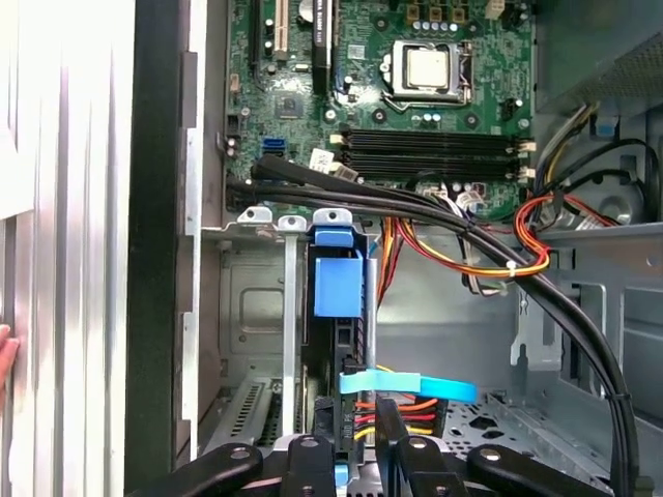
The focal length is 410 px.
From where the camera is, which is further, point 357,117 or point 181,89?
point 357,117

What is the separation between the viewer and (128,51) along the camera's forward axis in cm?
33.3

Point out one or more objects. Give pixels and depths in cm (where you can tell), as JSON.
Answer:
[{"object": "disk", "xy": [337, 343], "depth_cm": 18.5}, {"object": "light blue flat cable", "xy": [409, 386]}]

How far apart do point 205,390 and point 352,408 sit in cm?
12.8

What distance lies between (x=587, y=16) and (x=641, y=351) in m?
0.225

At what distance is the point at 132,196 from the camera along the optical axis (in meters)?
0.161

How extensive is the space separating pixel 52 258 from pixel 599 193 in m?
0.459

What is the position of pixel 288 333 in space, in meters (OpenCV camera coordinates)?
(-0.020, 0.036, 0.185)

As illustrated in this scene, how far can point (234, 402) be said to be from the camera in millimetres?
278

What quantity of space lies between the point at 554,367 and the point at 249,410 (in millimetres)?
214

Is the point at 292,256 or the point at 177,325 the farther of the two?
the point at 292,256

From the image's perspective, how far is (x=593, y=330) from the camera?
0.223 metres

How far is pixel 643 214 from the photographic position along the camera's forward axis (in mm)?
342

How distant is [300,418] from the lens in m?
0.185

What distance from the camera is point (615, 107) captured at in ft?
1.069

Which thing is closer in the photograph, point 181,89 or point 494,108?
point 181,89

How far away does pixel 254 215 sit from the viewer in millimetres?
181

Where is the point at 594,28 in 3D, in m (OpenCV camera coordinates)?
(0.176, -0.152, 0.272)
